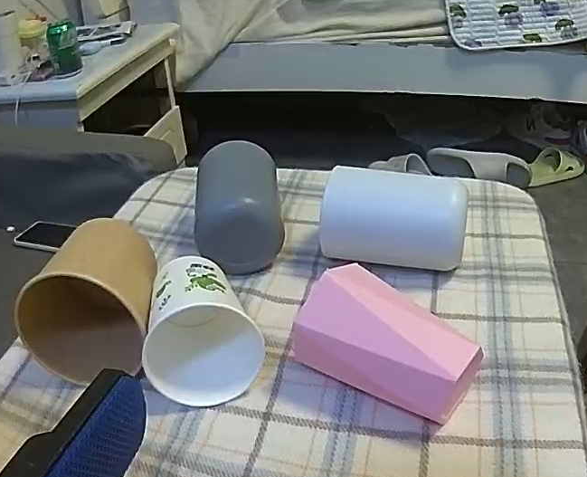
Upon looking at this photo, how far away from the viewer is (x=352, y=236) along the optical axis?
0.402 m

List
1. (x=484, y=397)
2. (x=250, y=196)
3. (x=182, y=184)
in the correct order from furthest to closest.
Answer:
(x=182, y=184) > (x=250, y=196) > (x=484, y=397)

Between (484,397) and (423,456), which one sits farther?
(484,397)

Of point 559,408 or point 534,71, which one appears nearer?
point 559,408

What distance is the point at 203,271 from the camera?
1.160ft

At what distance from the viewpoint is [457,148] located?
1631 millimetres

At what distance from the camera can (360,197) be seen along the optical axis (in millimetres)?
397

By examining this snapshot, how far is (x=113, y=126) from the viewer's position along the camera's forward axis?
1.280 metres

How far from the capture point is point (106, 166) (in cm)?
82.3

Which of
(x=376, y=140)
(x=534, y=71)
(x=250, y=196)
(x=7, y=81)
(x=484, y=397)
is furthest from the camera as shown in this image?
(x=376, y=140)

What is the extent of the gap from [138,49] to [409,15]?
677 mm

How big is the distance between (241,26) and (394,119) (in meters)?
0.626

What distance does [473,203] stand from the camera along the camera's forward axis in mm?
492

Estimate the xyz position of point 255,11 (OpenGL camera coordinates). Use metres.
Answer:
(-0.114, 0.600, -1.402)

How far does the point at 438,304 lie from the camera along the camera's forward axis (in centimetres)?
38.7

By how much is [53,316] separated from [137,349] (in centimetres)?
6.4

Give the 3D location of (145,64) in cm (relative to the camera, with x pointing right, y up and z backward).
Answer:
(-37.3, 41.7, -129.2)

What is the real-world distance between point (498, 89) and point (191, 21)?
85.2 cm

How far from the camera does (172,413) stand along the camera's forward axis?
12.98 inches

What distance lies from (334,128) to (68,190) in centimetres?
113.1

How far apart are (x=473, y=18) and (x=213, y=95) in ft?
2.979

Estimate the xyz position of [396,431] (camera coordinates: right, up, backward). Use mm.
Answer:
(56, -111, -303)
